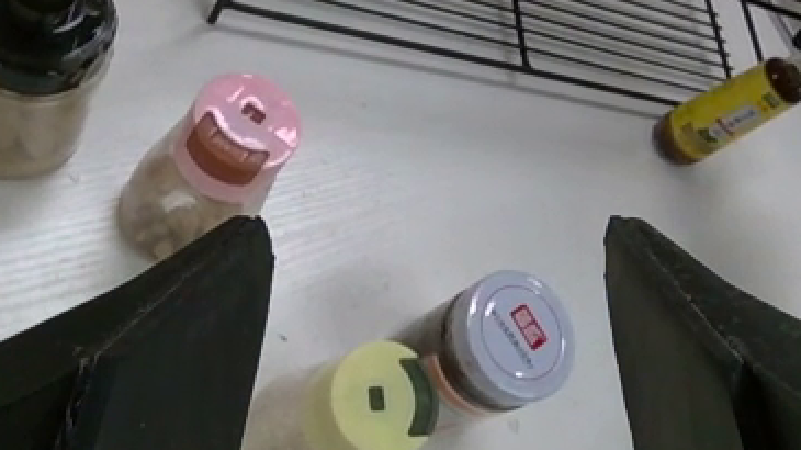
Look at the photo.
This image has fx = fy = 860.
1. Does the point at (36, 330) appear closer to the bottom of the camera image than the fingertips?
Yes.
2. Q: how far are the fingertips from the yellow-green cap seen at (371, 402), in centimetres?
The gap is 21 cm.
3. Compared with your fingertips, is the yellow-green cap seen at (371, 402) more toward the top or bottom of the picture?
The yellow-green cap seen at (371, 402) is closer to the bottom edge than the fingertips.
